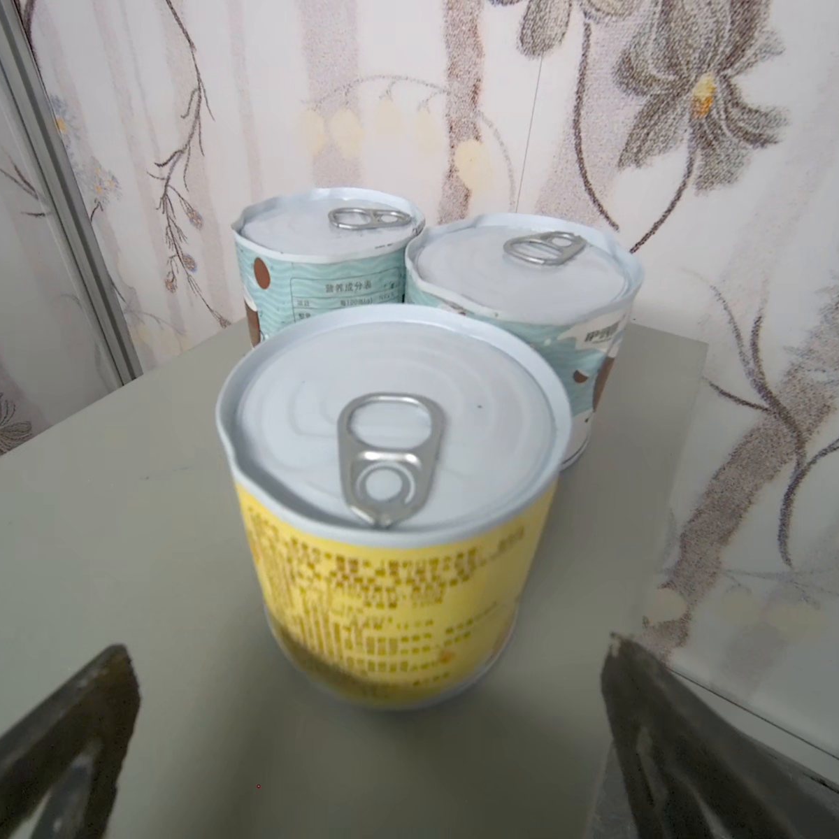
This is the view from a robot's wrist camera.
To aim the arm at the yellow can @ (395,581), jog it 0.6 centimeters right and 2.4 centimeters up.
